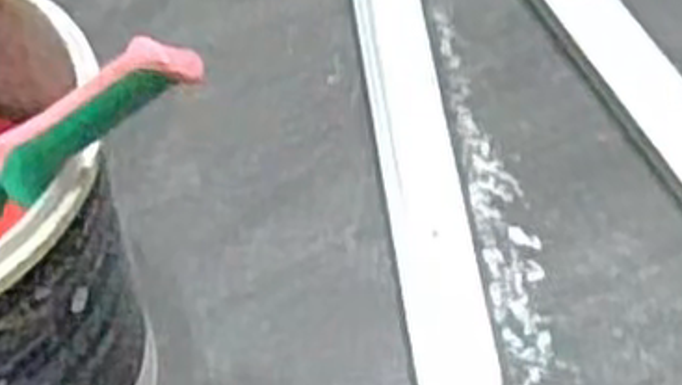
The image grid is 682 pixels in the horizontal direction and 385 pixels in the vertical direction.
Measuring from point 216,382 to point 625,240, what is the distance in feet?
0.723

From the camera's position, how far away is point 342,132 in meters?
0.723

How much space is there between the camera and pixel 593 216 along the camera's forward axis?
2.290 feet

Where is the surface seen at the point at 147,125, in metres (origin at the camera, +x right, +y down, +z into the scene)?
(-0.105, -0.036, 0.729)

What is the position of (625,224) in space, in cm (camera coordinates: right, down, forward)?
(14.9, 1.7, 69.3)

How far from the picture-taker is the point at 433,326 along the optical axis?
0.641 metres

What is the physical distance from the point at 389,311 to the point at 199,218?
115 millimetres

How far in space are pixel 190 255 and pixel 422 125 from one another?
0.140 m

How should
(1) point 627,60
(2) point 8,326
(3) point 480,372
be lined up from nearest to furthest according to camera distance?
(2) point 8,326 → (3) point 480,372 → (1) point 627,60

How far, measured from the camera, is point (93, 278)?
518 millimetres

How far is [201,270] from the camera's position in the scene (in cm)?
68.2

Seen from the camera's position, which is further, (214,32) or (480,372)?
(214,32)

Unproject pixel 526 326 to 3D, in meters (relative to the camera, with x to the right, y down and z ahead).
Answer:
(0.091, 0.066, 0.656)

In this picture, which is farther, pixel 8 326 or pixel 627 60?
pixel 627 60

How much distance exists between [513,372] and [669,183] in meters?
0.143

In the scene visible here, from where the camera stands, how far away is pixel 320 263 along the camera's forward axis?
684 millimetres

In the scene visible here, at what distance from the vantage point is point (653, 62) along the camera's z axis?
738 mm

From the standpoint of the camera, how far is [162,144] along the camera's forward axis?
0.724m

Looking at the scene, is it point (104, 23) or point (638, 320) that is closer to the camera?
point (638, 320)

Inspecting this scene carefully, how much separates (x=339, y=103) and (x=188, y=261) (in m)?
0.124

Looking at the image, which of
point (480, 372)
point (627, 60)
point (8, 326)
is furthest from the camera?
point (627, 60)

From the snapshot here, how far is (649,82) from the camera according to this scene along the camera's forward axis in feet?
2.395

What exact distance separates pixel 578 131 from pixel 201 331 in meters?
0.237
